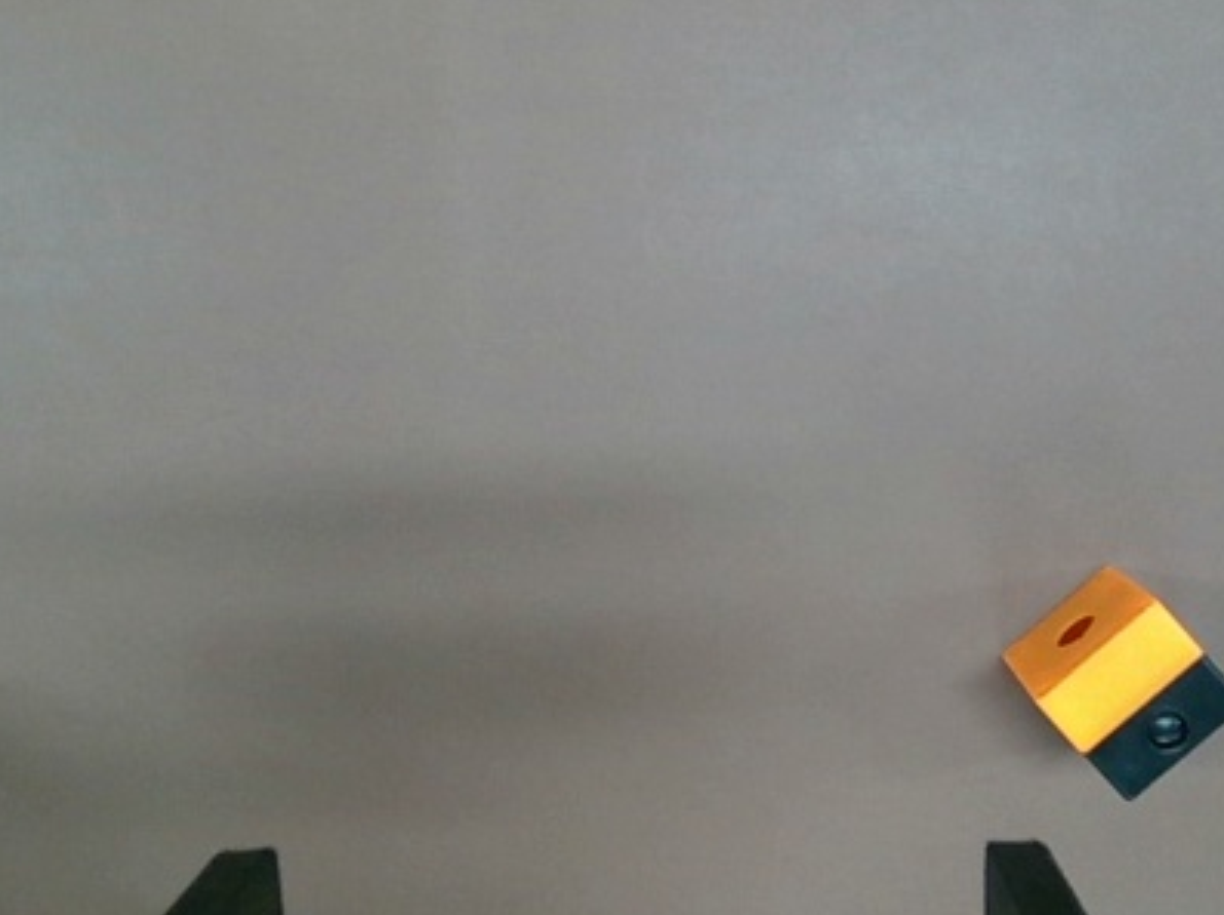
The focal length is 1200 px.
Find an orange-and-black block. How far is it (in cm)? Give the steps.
Pixel: (1114, 670)
Edges: (1058, 605), (1187, 754)
Apparent span = √((1187 - 1058)² + (754 - 605)²) = 197 px
True span ≈ 9.2 cm
Distance from the camera = focal length × true span / apparent span = 1200 × 9.2 / 197 = 56.0 cm
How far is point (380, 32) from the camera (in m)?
0.580
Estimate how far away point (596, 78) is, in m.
0.581
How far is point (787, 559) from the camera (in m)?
0.609
